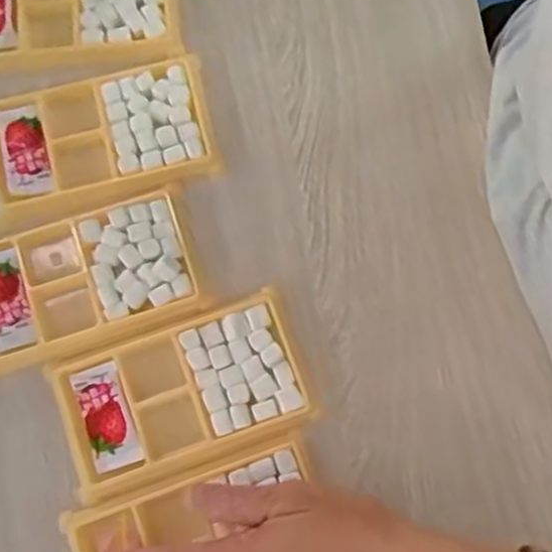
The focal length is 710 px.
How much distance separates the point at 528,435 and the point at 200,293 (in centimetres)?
19.5

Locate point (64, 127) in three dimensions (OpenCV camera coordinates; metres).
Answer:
(-0.126, -0.088, 0.425)

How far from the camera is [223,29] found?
44.5cm

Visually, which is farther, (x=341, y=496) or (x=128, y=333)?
(x=128, y=333)

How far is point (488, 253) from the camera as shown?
421 millimetres

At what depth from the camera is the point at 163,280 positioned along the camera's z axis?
402mm

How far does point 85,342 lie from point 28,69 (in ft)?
0.579

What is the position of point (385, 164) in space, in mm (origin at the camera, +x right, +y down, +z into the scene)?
(66, -67, 432)

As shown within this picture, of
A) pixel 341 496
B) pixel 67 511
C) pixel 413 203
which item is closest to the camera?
pixel 341 496

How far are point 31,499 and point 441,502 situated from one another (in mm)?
225

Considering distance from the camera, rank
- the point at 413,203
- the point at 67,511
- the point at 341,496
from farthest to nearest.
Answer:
the point at 413,203 > the point at 67,511 > the point at 341,496

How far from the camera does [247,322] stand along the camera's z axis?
1.298ft

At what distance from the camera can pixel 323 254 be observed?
0.413m

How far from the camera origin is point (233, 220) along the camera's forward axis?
0.413 meters

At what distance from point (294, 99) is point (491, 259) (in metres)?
0.152

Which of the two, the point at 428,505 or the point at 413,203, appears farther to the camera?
the point at 413,203

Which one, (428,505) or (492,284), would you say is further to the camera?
(492,284)

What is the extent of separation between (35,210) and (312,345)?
17.8 centimetres

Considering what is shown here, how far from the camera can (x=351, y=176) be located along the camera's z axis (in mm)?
428

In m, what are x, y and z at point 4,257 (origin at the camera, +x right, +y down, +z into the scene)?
(-0.153, -0.011, 0.401)

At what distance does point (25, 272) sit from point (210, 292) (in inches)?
4.14

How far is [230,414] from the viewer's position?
0.384m

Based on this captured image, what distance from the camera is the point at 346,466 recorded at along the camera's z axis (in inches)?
14.99
